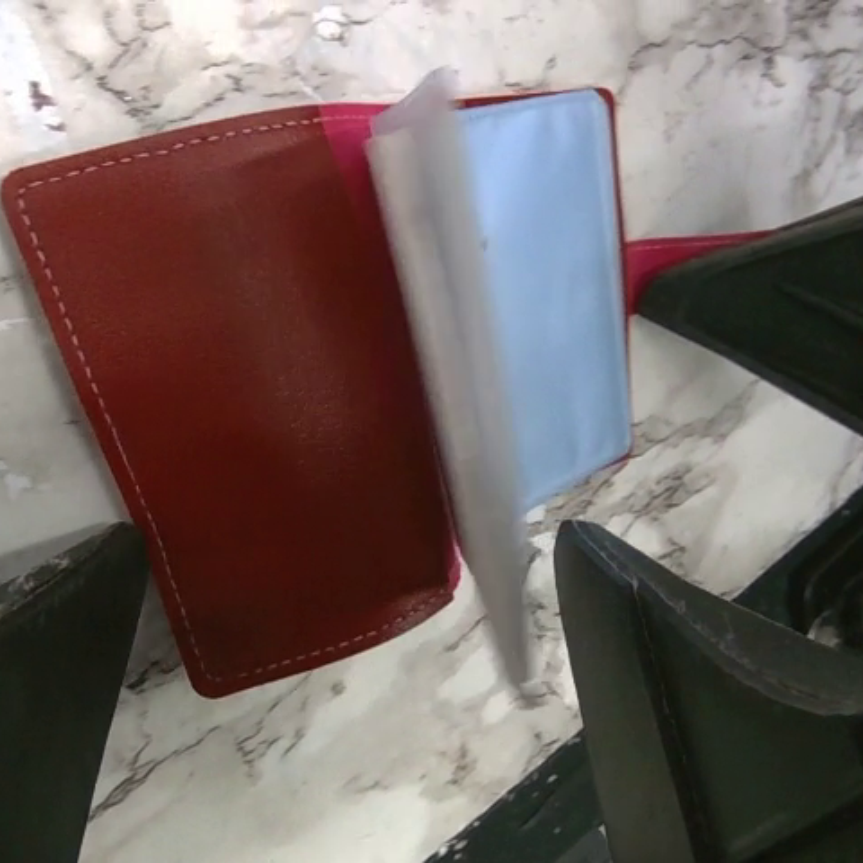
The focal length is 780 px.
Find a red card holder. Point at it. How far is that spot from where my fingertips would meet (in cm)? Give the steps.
Where the fingertips would meet: pixel (352, 540), depth ≈ 14.9 cm
Red card holder: pixel (200, 234), depth ≈ 14.4 cm
Ahead = object depth − fingertip depth = 14.4 − 14.9 = -0.5 cm
Right of the fingertips ≈ -2.8 cm
Down from the fingertips ≈ -5.7 cm
Straight-line distance = √(ahead² + right² + down²) = √((-0.5)² + (-2.8)² + (-5.7)²) = 6.4 cm
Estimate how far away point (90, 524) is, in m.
0.147
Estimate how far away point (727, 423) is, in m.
0.275
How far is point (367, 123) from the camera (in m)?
0.159
